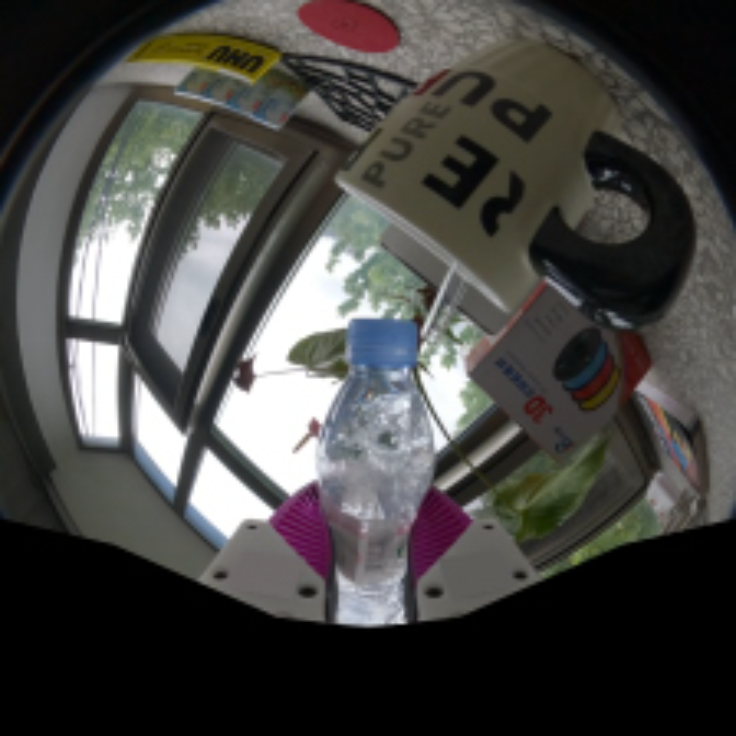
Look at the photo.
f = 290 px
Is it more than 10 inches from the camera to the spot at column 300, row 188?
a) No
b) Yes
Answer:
b)
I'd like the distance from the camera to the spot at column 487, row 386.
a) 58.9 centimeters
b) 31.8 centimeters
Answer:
b)
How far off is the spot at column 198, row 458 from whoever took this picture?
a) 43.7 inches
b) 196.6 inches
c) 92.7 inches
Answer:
a)
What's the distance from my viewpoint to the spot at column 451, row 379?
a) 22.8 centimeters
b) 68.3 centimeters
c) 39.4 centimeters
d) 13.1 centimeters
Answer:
b)
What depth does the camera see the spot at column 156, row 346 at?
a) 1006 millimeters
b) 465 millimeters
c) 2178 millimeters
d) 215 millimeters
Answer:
a)
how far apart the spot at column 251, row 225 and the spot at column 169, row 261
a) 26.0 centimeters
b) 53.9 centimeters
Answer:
b)
